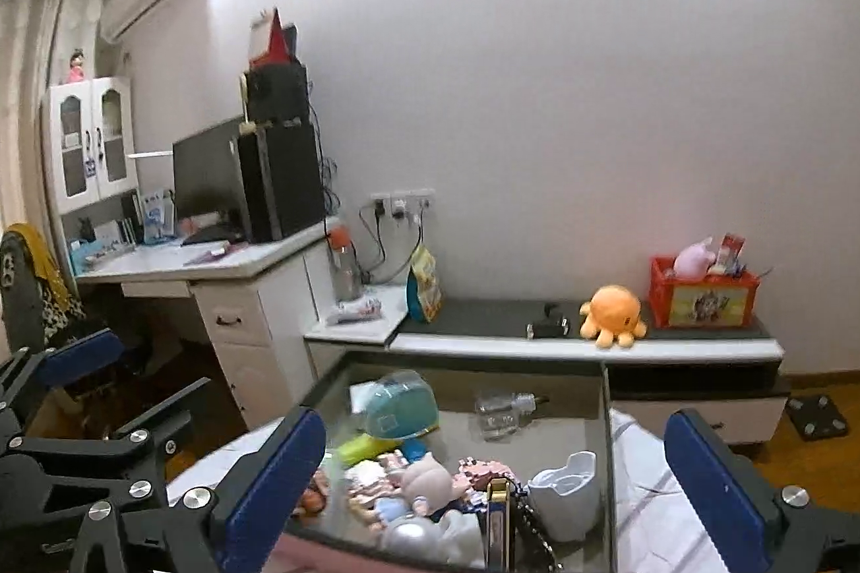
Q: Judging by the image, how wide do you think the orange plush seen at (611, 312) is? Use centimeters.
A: 15.0 centimeters
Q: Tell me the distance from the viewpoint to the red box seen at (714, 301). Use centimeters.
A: 108.2 centimeters
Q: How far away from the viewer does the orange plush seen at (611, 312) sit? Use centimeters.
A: 107.0 centimeters
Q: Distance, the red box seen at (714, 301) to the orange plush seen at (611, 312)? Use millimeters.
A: 339 millimeters
